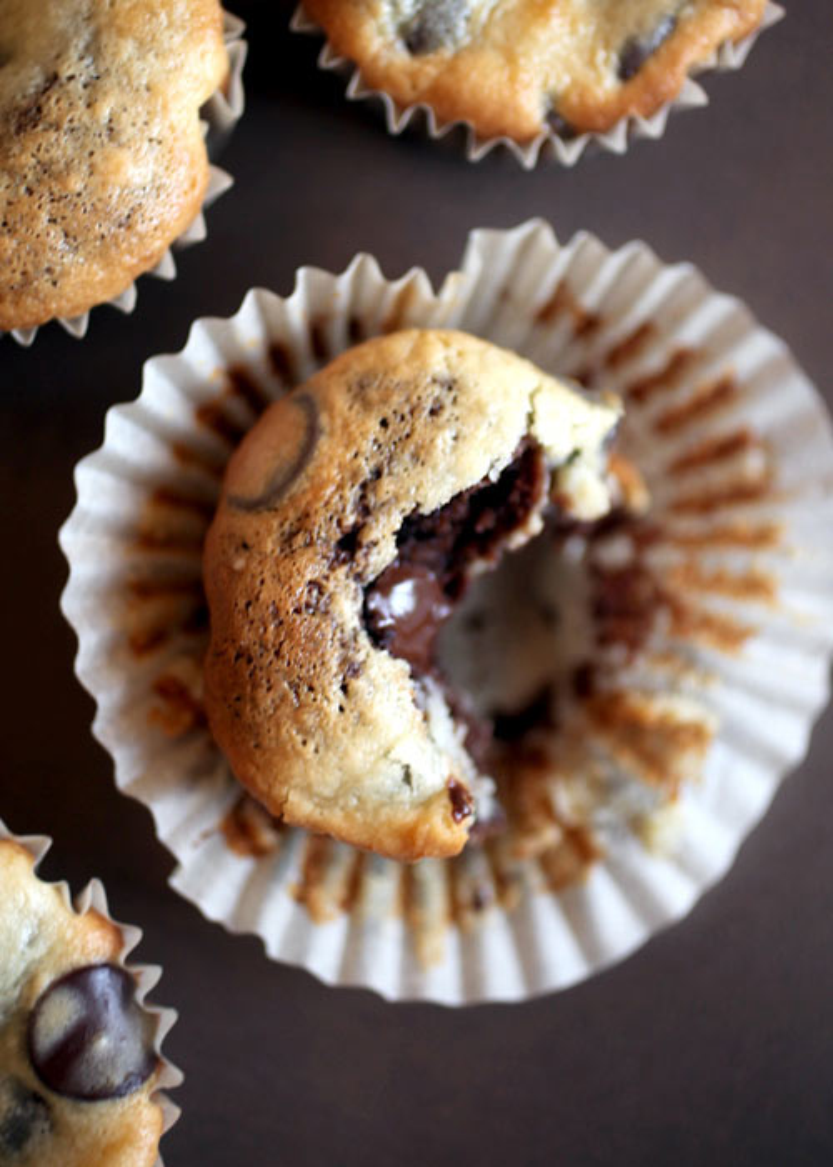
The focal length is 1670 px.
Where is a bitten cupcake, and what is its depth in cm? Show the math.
Pixel: (380, 575)
Opposite edges: (300, 826), (460, 335)
Size in pixels = √((460 - 300)² + (826 - 335)²) = 516 px
Real size ≈ 6.0 cm
Depth = focal length × real size / size in pixels = 1670 × 6.0 / 516 = 19.4 cm
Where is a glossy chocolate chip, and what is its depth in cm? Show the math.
Pixel: (92, 1036)
Opposite edges: (84, 967), (99, 1099)
Size in pixels = √((99 - 84)² + (1099 - 967)²) = 133 px
Real size ≈ 1.5 cm
Depth = focal length × real size / size in pixels = 1670 × 1.5 / 133 = 18.8 cm
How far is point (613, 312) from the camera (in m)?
0.222
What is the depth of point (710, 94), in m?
0.226
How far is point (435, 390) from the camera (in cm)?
19.6
